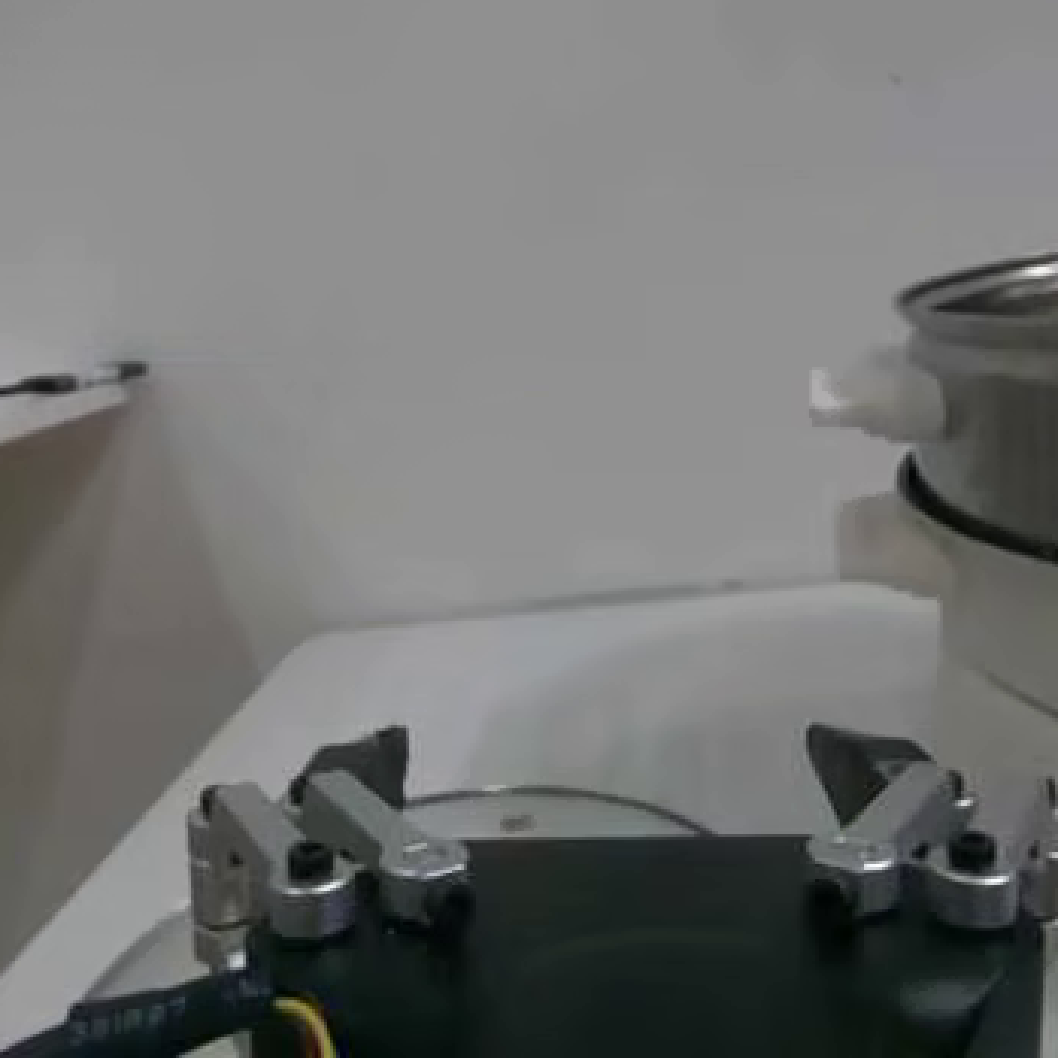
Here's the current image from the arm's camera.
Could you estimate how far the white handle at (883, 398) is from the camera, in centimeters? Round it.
34 centimeters.
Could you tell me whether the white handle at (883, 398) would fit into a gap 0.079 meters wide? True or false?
True.
